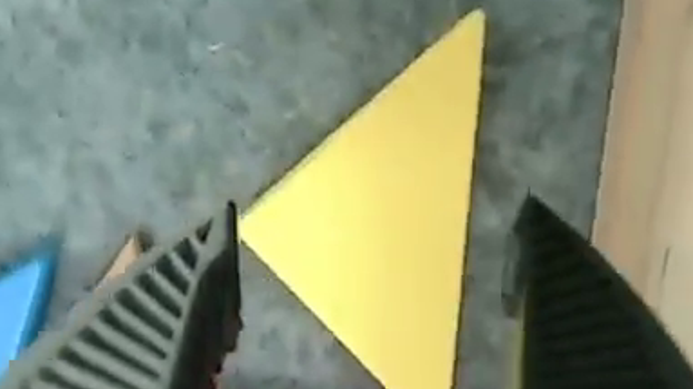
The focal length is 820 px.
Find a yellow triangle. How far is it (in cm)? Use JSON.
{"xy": [360, 228], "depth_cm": 18.2}
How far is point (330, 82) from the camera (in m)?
0.180
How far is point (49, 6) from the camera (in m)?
0.177
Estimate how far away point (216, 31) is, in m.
0.178
